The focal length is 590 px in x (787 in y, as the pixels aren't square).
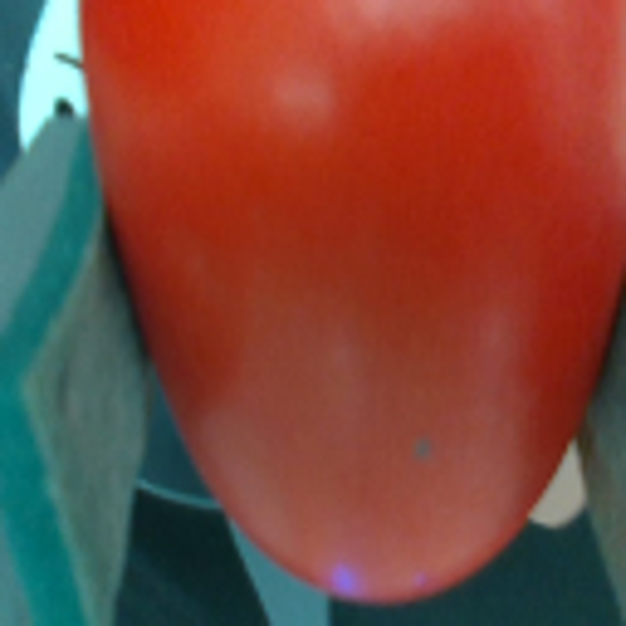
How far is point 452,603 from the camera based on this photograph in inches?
9.28

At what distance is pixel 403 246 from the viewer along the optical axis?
5.3cm

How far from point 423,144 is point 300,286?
15 mm

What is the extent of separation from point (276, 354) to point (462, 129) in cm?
2.4

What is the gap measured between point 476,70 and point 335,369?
0.081ft

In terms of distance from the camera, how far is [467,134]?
0.05 m

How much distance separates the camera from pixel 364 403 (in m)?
0.06

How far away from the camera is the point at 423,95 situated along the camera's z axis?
4.8 centimetres

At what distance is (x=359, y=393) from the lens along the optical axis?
61mm

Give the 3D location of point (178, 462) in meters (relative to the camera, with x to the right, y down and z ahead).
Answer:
(-0.034, 0.027, 0.151)

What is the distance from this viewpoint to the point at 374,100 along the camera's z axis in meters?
0.05

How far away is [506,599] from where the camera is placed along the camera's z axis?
0.24 meters

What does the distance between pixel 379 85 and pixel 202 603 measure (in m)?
0.20

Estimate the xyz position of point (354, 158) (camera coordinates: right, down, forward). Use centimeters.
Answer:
(0.4, -1.0, 5.0)

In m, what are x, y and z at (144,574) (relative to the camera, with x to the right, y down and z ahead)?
(-0.059, 0.067, 0.211)

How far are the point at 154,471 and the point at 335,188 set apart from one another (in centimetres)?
11.4

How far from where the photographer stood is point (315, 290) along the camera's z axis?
56mm
